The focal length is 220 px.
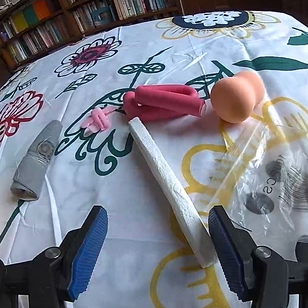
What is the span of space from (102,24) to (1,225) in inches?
64.00

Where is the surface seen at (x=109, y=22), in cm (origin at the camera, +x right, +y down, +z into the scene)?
(-33.5, -97.3, 138.3)

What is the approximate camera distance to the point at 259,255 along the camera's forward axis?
71 millimetres

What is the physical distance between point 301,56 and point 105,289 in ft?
1.076

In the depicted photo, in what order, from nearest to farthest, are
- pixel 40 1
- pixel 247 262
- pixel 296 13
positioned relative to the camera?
1. pixel 247 262
2. pixel 296 13
3. pixel 40 1

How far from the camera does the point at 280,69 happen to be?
0.209 m

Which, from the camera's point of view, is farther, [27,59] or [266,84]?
[27,59]

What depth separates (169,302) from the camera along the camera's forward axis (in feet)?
0.342

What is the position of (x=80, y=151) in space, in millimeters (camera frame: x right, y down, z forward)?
(-73, -3, 207)

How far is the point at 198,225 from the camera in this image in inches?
4.84

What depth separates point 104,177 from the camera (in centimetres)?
17.7

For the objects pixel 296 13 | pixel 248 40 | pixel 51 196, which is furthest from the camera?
pixel 296 13

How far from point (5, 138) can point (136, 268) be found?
11.00 inches

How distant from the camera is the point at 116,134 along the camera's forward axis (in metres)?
0.208

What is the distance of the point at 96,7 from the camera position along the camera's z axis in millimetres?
1304

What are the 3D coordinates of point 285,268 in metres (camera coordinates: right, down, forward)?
(0.048, 0.042, 0.061)

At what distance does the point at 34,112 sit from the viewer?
29.4 cm

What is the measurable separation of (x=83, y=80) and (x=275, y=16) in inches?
15.49

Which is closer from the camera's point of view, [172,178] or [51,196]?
[172,178]

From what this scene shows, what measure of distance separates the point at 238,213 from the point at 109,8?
1653 mm

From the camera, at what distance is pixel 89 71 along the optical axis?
0.326 m

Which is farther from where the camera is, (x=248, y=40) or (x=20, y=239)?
(x=248, y=40)
